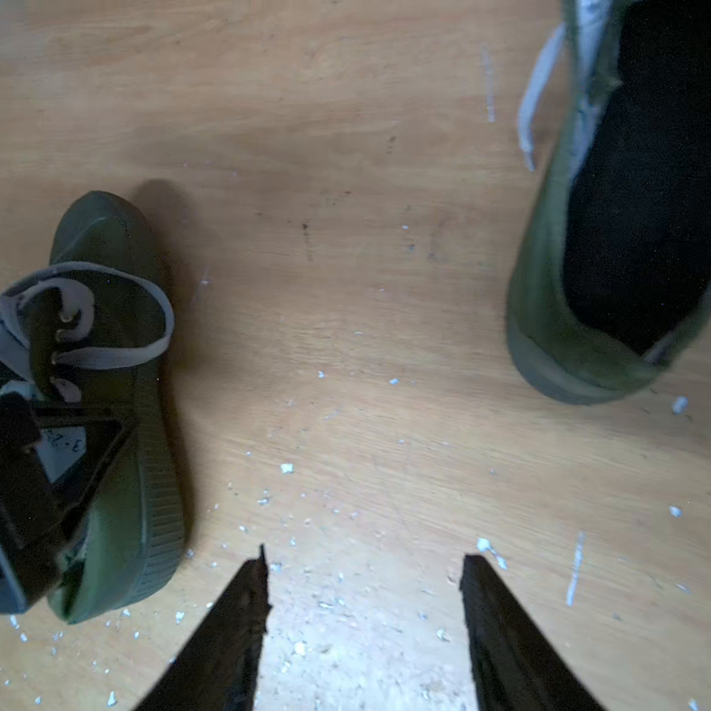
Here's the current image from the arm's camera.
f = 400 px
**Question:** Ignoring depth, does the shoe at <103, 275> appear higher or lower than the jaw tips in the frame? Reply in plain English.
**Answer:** In the frame, the shoe at <103, 275> appears higher than the jaw tips.

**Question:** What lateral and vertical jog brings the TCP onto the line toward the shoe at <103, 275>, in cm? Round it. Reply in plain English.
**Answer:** Needs 16 cm to the left and 2 cm up to point at the shoe at <103, 275>.

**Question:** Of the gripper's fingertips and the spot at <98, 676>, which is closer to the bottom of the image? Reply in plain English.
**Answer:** The spot at <98, 676> is closer to the bottom edge than the gripper's fingertips.

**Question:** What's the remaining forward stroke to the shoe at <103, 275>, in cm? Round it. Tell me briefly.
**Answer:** 18 cm more.

